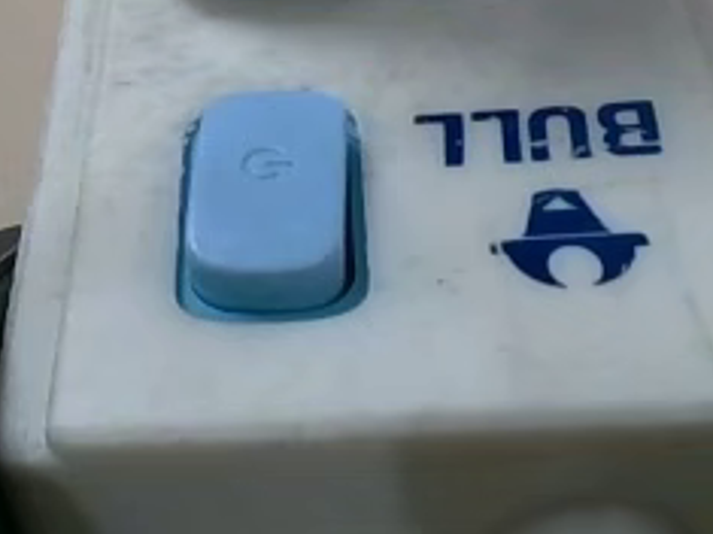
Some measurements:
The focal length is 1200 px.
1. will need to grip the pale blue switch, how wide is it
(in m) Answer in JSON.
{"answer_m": 0.010}
